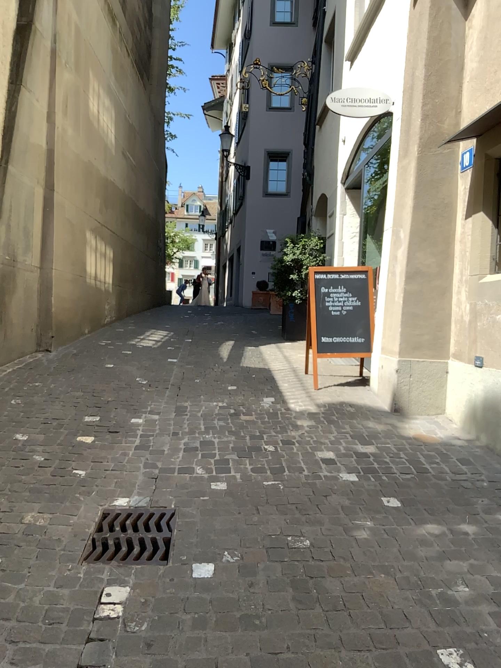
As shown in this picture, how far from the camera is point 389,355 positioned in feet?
15.6

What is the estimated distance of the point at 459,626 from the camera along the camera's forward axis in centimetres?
200

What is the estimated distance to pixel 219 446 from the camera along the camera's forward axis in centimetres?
376

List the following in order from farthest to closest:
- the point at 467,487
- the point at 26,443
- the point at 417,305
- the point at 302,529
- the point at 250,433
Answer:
1. the point at 417,305
2. the point at 250,433
3. the point at 26,443
4. the point at 467,487
5. the point at 302,529

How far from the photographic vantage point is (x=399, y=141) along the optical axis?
16.0 feet

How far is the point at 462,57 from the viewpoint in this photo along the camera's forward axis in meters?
4.43

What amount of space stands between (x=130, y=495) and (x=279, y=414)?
176cm

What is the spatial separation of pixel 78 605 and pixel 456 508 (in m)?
1.91

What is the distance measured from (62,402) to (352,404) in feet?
7.86

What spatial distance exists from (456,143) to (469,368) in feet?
5.76

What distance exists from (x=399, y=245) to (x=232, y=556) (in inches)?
124

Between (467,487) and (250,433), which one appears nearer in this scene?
(467,487)

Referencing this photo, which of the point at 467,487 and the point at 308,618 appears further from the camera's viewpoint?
the point at 467,487

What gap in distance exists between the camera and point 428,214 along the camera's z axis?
14.8 feet

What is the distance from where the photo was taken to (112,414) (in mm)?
4277

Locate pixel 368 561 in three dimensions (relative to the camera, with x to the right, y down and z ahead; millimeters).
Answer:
(501, 986, 2406)

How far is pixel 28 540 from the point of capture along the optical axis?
2482 mm

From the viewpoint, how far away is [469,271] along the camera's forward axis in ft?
14.4

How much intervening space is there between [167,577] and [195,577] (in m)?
0.12

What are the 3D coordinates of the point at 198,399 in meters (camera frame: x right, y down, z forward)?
(-0.47, 0.59, 4.89)

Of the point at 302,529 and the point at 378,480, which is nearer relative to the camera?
the point at 302,529

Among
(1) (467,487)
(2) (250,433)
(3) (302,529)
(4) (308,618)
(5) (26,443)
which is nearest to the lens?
(4) (308,618)

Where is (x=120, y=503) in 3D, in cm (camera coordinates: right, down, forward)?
(-67, 88, 285)
